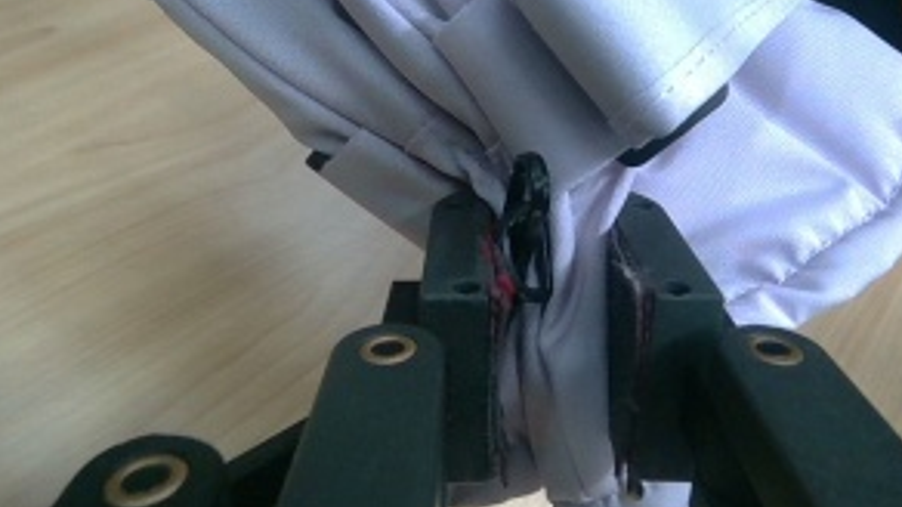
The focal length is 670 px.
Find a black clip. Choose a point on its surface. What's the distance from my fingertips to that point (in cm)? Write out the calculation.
Where the fingertips would meet: pixel (536, 267), depth ≈ 11.4 cm
Black clip: pixel (526, 211), depth ≈ 9.1 cm
Ahead = object depth − fingertip depth = 9.1 − 11.4 = -2.3 cm
Right of the fingertips ≈ -0.3 cm
Down from the fingertips ≈ -0.9 cm
Distance = √(ahead² + right² + down²) = √((-2.3)² + (-0.3)² + (-0.9)²) = 2.5 cm
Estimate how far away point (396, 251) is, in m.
0.26
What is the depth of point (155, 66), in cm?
27.1
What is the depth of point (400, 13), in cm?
9.4
